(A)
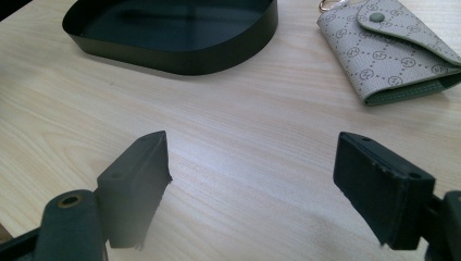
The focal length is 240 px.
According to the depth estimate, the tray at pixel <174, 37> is 277 millimeters from the camera.
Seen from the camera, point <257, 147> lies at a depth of 173 millimeters.
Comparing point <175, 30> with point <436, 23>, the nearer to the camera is point <436, 23>.
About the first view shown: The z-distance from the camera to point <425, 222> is 66 millimeters.
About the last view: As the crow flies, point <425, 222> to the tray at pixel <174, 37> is 278 millimeters.
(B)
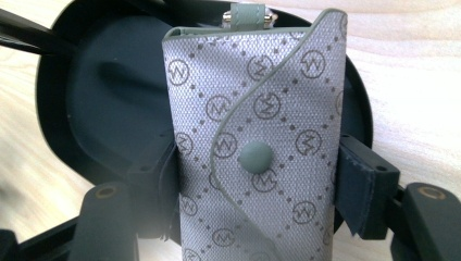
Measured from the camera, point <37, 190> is 277 millimeters away.
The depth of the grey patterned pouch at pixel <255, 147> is 74 millimeters.
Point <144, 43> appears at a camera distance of 207 millimeters.
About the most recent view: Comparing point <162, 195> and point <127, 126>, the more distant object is point <127, 126>.
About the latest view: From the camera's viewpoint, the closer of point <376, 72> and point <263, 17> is point <263, 17>.
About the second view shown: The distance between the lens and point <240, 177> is 77 millimeters.
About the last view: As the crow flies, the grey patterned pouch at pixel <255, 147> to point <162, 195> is 32 millimeters.
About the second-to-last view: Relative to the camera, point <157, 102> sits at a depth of 223 millimeters.
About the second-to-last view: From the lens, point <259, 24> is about 212 millimeters away.
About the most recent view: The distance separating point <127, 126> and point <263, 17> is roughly 176 millimeters.
